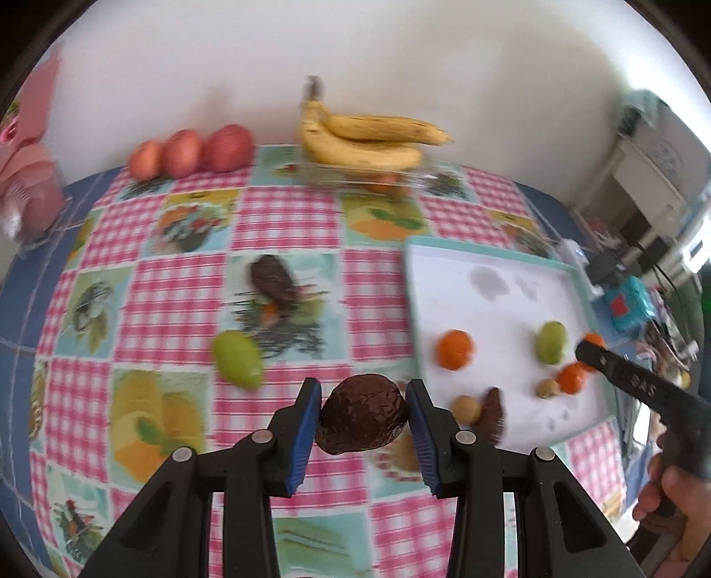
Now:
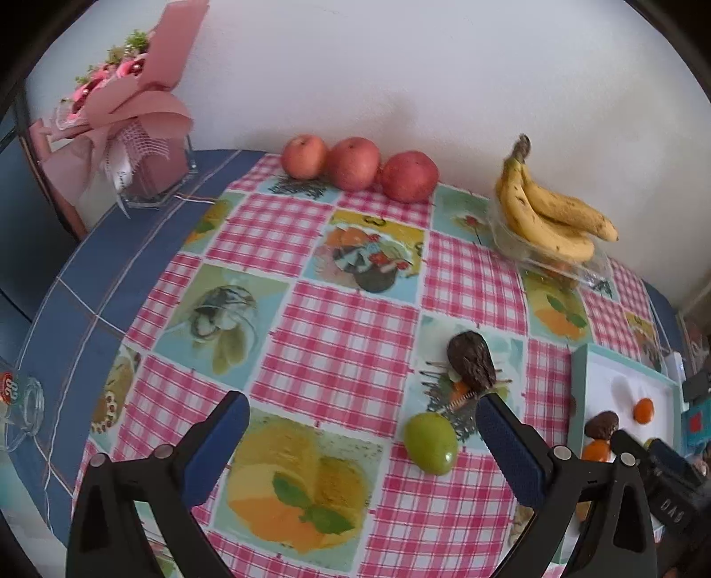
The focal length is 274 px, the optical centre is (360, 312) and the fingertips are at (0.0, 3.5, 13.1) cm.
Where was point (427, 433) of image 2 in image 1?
[221, 347]
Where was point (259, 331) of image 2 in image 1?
[116, 310]
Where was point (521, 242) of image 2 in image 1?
[326, 169]
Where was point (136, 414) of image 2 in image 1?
[52, 409]
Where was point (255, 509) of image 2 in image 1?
[130, 455]
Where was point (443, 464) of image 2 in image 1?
[249, 376]
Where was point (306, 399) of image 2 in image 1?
[148, 350]
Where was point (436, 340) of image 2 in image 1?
[243, 273]
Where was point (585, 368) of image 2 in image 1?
[411, 262]
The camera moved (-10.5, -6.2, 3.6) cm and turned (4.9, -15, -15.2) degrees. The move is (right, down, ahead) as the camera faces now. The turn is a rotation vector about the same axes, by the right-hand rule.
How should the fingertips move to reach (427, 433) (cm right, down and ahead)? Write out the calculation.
Match in image 1: (221, 347)
Lens distortion: too large to triangulate
Estimated depth: about 17.2 cm
Right of the camera: about 4.7 cm
Down from the camera: about 8.3 cm
Offset = (right, down, depth) - fingertips = (4.7, 8.3, 17.2) - (0.0, 3.5, 13.1) = (4.7, 4.8, 4.1) cm
Between the fingers? no
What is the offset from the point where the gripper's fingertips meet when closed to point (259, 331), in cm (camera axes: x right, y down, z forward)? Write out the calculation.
Match in image 1: (116, 310)
Lens distortion: too large to triangulate
Estimated depth: about 23.4 cm
Right of the camera: about -9.0 cm
Down from the camera: about 1.7 cm
Offset = (right, down, depth) - fingertips = (-9.0, 1.7, 23.4) - (0.0, 3.5, 13.1) = (-9.0, -1.8, 10.3) cm
Between the fingers? no
